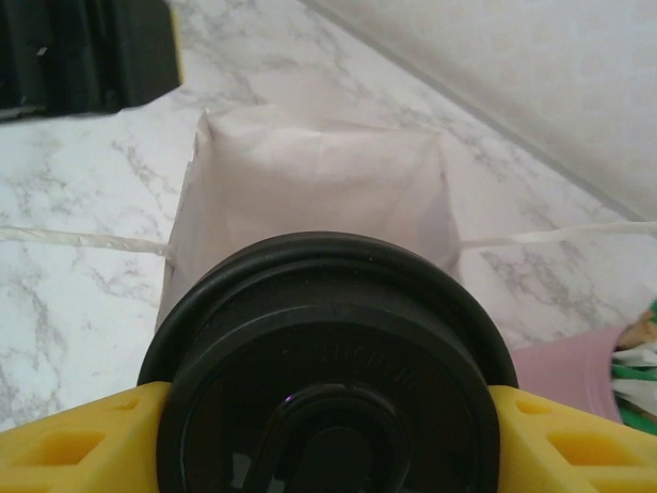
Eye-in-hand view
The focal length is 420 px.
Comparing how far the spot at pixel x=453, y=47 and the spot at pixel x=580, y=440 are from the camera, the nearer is the spot at pixel x=580, y=440.
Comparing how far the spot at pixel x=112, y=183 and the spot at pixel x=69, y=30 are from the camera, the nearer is the spot at pixel x=69, y=30.
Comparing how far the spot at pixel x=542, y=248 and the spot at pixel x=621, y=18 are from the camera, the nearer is the spot at pixel x=621, y=18.
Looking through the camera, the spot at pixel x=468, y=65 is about 541 mm away.
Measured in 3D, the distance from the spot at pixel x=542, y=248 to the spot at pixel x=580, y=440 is 484 mm.
